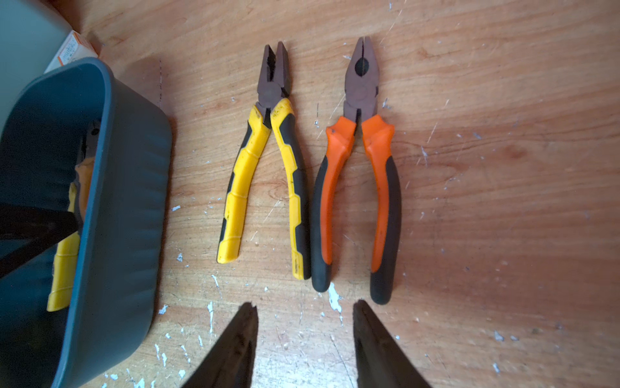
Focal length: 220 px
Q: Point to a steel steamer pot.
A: no steel steamer pot visible
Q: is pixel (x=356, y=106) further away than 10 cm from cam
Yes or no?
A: yes
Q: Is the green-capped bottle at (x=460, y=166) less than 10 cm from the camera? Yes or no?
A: can't see any green-capped bottle
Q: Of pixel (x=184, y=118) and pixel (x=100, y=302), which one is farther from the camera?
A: pixel (x=184, y=118)
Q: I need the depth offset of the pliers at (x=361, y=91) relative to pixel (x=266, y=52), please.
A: -3 cm
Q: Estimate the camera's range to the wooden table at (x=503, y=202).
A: 12 cm
